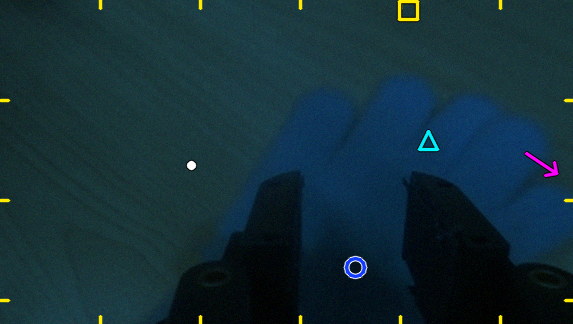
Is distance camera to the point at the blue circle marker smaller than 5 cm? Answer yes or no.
No.
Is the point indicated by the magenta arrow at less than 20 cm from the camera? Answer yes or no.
Yes.
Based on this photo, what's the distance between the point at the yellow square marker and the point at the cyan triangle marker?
Around 7.1 cm.
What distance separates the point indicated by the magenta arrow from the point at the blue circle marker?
Around 8.0 cm.
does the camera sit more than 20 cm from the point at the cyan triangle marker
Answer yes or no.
No.
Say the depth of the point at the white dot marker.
Around 14.3 cm.
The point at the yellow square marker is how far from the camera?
Around 17.0 cm.
